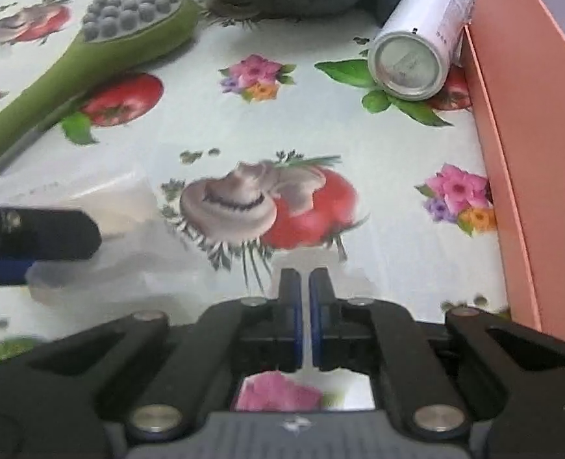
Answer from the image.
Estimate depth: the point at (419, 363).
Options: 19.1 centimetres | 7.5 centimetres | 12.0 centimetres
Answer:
7.5 centimetres
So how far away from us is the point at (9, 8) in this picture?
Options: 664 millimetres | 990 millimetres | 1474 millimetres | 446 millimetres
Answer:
446 millimetres
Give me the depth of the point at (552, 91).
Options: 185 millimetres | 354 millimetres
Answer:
185 millimetres
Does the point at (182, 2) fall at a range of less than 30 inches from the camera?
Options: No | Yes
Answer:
Yes
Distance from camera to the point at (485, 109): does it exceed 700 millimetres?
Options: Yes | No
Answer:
No
